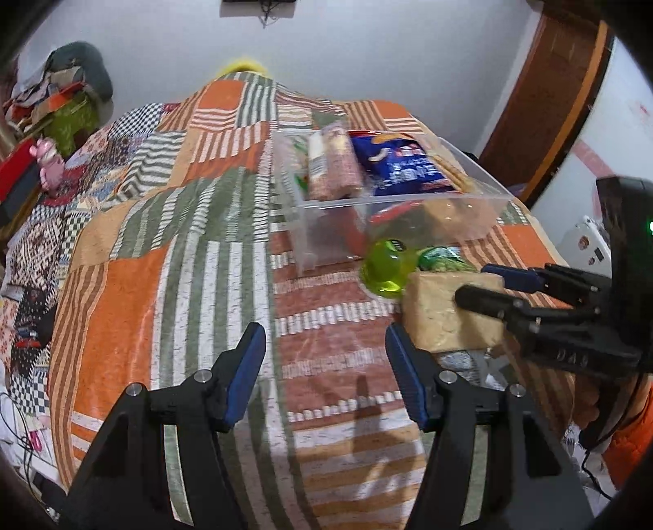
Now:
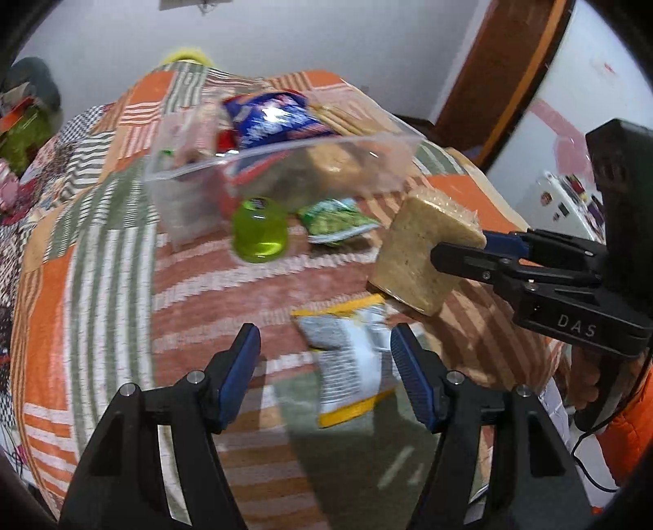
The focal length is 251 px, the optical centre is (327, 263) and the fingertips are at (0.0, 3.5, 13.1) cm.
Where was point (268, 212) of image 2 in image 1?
[402, 253]
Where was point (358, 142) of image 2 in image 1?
[466, 198]
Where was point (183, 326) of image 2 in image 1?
[319, 354]
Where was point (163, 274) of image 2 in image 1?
[285, 298]
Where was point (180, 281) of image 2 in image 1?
[311, 308]
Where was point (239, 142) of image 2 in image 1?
[375, 182]
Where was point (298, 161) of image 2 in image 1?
[422, 208]
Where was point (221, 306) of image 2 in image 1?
[360, 337]
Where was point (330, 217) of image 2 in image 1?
[448, 264]
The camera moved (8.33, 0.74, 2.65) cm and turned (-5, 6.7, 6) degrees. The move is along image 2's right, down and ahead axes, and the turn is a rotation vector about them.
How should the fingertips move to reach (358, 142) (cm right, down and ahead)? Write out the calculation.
In image 1: (466, 198)
Lens distortion: too large to triangulate
Estimated depth ≈ 19.4 cm
Right of the camera ≈ 2.6 cm
Down from the camera ≈ -10.3 cm
Offset = (right, down, depth) - fingertips = (2.6, -10.3, 19.4) - (0.0, 3.5, 13.1) = (2.6, -13.8, 6.3) cm
Between the fingers? no
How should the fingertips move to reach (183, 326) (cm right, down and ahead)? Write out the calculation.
In image 1: (319, 354)
Lens distortion: too large to triangulate
Estimated depth ≈ 15.7 cm
Right of the camera ≈ -10.5 cm
Down from the camera ≈ 4.6 cm
Offset = (right, down, depth) - fingertips = (-10.5, 4.6, 15.7) - (0.0, 3.5, 13.1) = (-10.5, 1.1, 2.6) cm
Between the fingers? no
